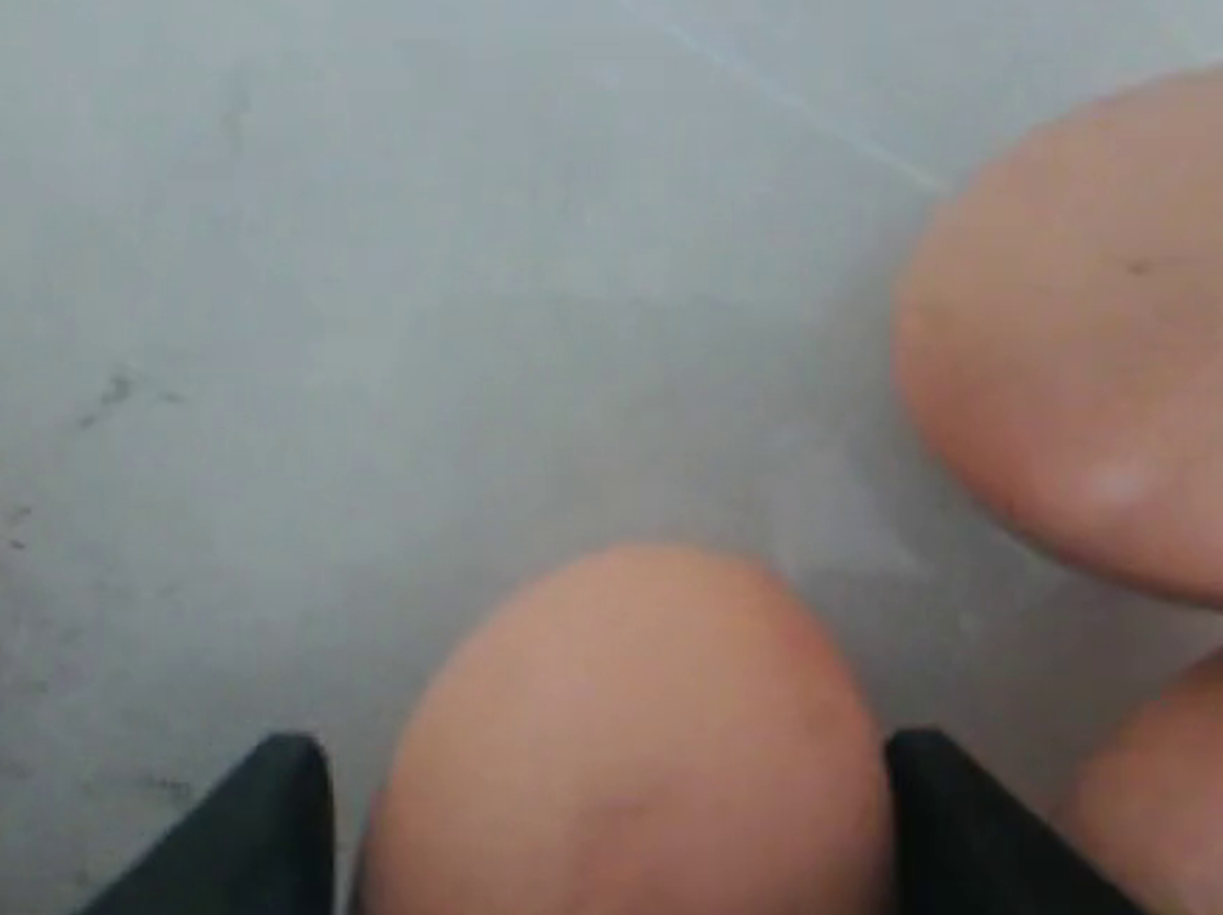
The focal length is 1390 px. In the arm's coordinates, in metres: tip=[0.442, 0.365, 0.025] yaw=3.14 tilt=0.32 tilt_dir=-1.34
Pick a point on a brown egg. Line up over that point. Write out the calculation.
Brown egg: pixel (619, 890)
Where the gripper would land: (607, 833)
Gap right in the image ~ 0.003 m
Gap up in the image ~ 0.004 m
Image right, in the arm's axes = (cos(yaw), sin(yaw)) = (cos(3.14), sin(3.14)) = (-1.000, 0.002)
Image up, in the arm's axes = (-sin(yaw), cos(yaw)) = (-0.002, -1.000)
Move = gap right * image right + gap up * image up = 0.003 * (-1.000, 0.002) + 0.004 * (-0.002, -1.000) = (-0.003, -0.004) m
New position = tip + move = (0.442, 0.365) + (-0.003, -0.004) = (0.439, 0.361) m
Distance to move = sqrt((-0.003)**2 + (-0.004)**2) = 0.005 m
Lined up before the move (within 0.02 m)? 0.005 < 0.02, so yes
